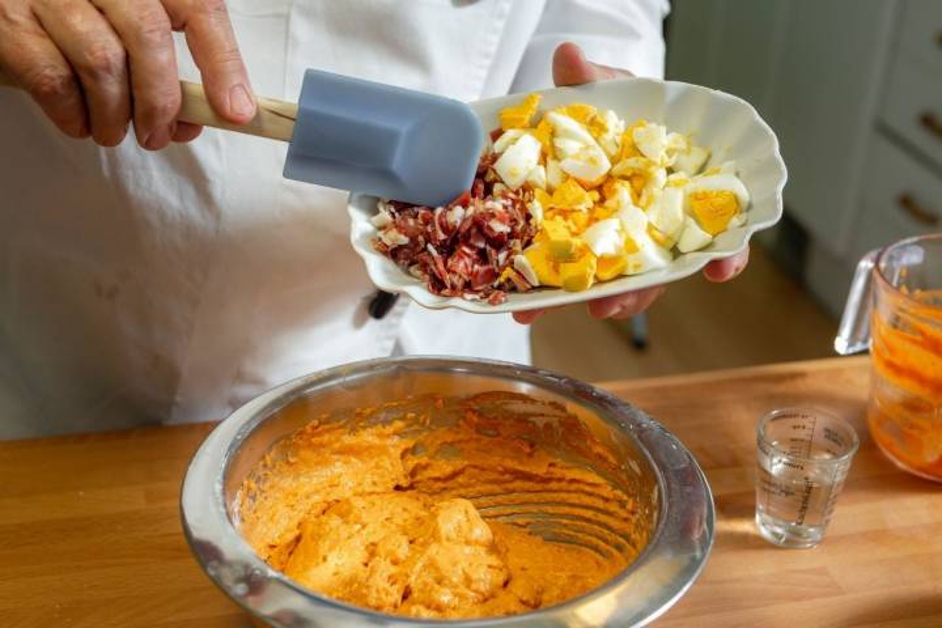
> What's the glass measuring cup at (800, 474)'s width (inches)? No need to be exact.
2in
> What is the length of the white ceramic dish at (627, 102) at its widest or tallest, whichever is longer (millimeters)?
225mm
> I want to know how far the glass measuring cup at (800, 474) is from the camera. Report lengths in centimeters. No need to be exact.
87cm
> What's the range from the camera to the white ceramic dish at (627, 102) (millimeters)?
918mm
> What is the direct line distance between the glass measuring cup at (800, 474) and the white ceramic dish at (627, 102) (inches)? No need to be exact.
9in
